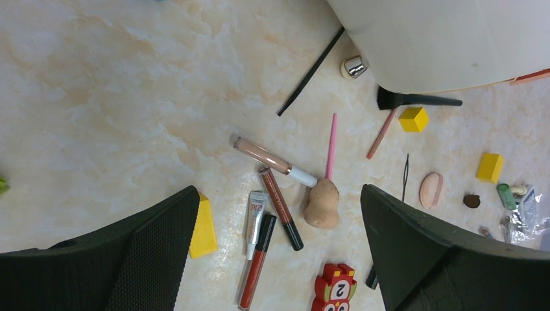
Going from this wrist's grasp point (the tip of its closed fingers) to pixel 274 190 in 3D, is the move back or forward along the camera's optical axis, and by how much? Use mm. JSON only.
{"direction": "forward", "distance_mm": 145}

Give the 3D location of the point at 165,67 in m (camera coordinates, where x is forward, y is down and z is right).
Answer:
(0.241, -0.077, -0.098)

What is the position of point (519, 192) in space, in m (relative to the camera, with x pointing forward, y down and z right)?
(0.585, 0.079, 0.506)

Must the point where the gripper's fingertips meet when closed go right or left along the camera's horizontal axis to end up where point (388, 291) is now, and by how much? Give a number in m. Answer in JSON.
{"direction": "right", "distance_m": 0.044}

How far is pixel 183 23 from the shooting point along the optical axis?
0.802 ft

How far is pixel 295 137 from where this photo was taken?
1.026 ft

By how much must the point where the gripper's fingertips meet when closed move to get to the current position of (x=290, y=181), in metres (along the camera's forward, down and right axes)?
(0.166, 0.010, 0.012)

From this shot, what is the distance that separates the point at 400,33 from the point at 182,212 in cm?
21.0

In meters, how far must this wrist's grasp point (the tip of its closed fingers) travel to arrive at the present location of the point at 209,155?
0.137

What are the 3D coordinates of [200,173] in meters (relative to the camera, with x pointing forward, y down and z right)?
(0.265, 0.017, -0.075)

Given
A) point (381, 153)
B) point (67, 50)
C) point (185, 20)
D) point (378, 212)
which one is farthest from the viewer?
point (381, 153)

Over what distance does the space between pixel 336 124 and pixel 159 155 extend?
7.97 inches

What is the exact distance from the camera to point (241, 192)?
0.288m

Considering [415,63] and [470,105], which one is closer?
[415,63]

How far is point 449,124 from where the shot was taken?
1.496 feet

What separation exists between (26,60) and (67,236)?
0.134 metres

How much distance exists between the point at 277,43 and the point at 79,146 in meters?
0.203

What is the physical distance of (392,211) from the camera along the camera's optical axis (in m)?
0.107

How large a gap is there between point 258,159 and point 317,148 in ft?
0.263

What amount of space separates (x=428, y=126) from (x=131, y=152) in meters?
0.406

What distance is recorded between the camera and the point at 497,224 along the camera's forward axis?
57.6 cm

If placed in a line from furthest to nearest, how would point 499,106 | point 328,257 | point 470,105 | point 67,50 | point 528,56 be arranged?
point 499,106
point 470,105
point 328,257
point 67,50
point 528,56

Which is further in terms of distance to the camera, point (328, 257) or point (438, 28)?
point (328, 257)

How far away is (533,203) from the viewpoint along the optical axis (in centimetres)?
60.6

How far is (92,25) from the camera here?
8.38 inches

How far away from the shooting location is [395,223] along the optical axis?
0.104 meters

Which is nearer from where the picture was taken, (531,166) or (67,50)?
(67,50)
